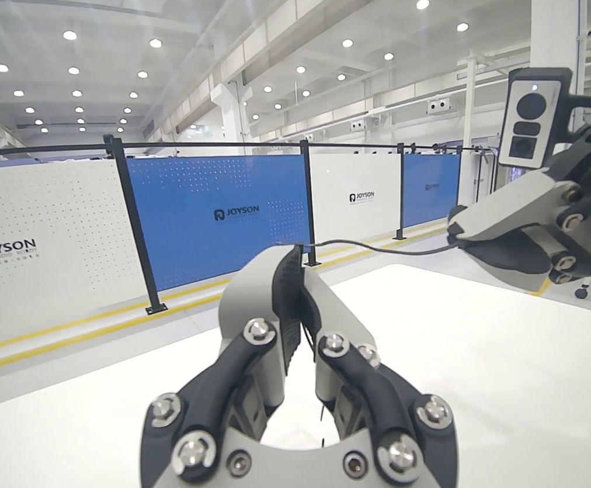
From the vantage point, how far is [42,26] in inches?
151.04

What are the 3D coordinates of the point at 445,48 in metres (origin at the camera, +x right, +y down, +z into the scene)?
(2.556, -3.351, 4.862)

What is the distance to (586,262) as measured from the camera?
157 millimetres

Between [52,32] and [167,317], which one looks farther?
[52,32]

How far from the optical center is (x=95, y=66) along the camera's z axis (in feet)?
15.87

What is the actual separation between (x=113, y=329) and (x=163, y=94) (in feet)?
19.19

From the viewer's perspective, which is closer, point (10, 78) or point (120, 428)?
point (120, 428)

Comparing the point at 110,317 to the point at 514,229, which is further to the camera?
the point at 110,317

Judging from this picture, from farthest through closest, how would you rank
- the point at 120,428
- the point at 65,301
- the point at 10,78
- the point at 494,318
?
1. the point at 10,78
2. the point at 65,301
3. the point at 494,318
4. the point at 120,428

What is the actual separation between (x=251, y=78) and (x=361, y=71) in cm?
219.5

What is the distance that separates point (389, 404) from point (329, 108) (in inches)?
256.70

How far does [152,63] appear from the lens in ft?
16.92

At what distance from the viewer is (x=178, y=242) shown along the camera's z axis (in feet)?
6.62

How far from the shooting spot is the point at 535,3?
11.326 ft

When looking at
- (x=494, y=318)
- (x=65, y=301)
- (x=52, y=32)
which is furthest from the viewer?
(x=52, y=32)

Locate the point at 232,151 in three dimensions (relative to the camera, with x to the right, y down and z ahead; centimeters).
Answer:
(-52.2, -76.1, 236.2)

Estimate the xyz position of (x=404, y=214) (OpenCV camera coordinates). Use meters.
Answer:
(1.302, -0.354, 3.377)

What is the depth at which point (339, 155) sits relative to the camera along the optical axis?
8.958ft

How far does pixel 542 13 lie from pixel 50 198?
5683mm

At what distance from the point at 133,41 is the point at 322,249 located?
470.1 centimetres

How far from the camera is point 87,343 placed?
1627 mm

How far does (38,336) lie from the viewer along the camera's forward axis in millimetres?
1671

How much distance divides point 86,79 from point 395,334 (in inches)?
268.98
